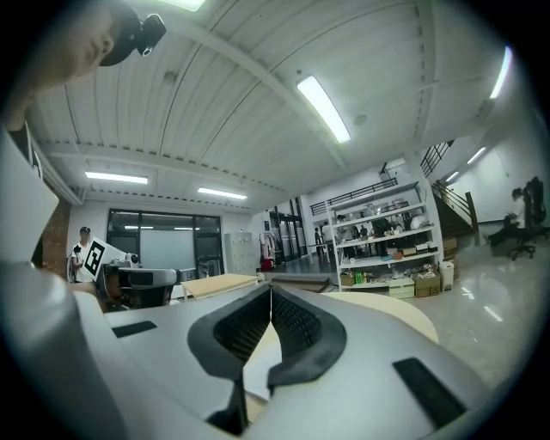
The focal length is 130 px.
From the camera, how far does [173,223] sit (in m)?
3.583

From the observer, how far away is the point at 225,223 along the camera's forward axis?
463.0 cm

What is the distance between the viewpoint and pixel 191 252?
12.426 ft

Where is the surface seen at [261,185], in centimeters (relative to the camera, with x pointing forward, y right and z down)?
(341.8, -26.2, -102.3)

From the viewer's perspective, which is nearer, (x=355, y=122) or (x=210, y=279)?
(x=355, y=122)

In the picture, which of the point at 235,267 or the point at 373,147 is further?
the point at 235,267

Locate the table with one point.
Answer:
[388, 310]

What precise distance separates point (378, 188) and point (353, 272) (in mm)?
7010

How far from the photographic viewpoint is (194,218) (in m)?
4.070

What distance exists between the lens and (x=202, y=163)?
2227 millimetres

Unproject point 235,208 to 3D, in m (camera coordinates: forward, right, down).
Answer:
(4.848, -1.387, -0.563)

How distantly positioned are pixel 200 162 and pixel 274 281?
3793mm

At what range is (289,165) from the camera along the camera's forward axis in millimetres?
2751

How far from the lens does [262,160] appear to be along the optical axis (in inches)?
97.35

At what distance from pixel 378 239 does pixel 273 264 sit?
13.462 feet

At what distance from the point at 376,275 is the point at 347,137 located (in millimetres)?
2655

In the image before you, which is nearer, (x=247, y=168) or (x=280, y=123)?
(x=280, y=123)

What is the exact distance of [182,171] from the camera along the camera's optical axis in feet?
6.624
